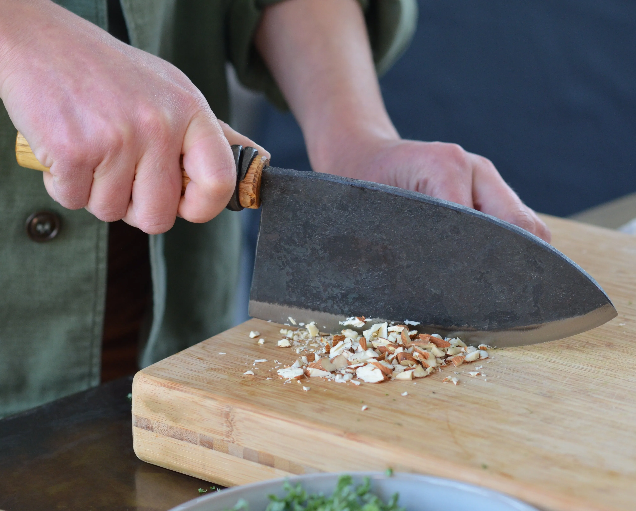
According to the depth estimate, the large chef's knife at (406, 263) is 20 in from the camera.
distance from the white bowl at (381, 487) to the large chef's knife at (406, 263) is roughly 6 in
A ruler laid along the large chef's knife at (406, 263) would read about 13 in.
